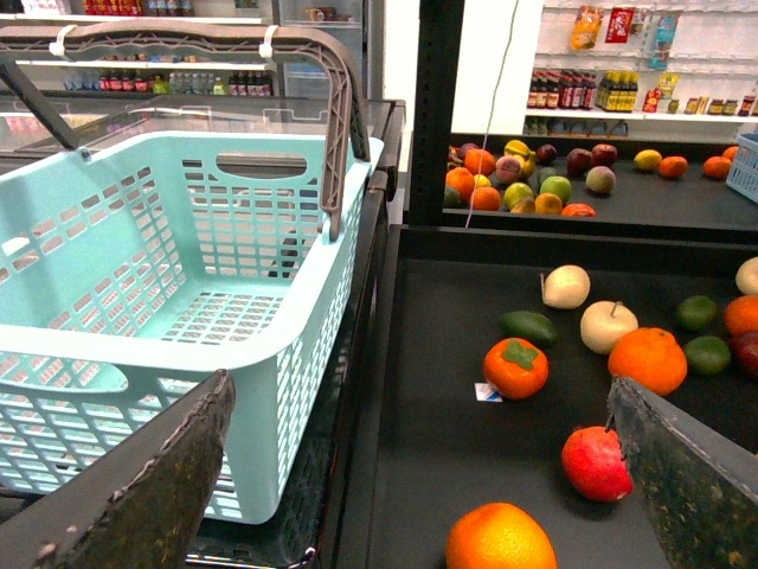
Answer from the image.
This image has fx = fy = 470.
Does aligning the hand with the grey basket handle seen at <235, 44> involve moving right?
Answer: No
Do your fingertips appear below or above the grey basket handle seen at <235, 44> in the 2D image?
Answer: Below
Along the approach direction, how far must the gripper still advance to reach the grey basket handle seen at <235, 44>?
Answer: 251mm
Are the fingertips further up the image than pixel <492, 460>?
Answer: Yes
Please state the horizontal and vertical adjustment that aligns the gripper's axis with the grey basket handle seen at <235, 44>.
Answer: Left by 97mm; up by 56mm
